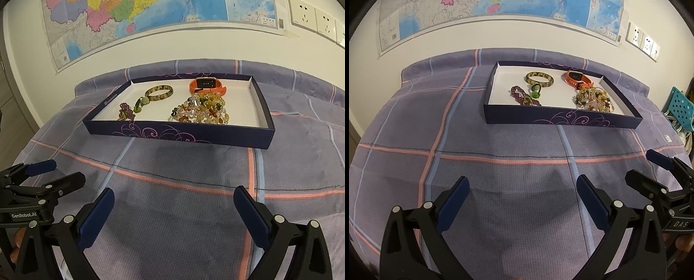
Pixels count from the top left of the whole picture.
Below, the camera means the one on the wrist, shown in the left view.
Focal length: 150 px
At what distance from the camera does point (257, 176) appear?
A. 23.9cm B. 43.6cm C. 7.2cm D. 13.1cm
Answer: D
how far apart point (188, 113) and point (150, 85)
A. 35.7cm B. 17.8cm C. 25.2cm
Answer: B
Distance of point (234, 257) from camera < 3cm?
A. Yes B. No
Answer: B
